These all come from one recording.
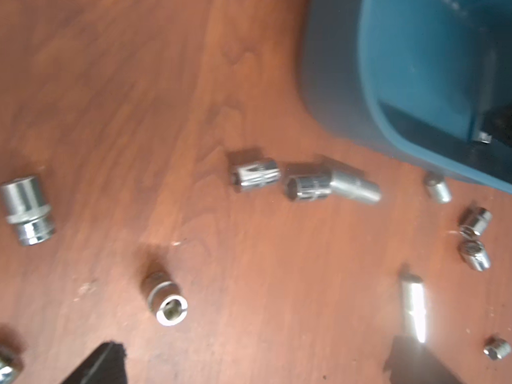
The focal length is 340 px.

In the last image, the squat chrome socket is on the left.
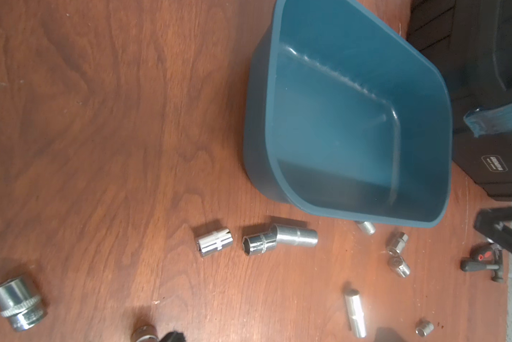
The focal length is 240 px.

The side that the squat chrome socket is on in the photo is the left.
